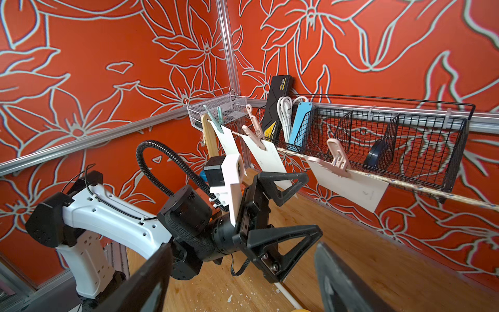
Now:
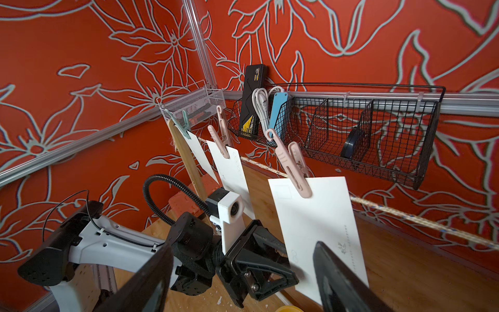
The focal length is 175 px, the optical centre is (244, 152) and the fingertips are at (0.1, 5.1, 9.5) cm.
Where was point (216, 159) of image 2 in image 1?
[252, 149]
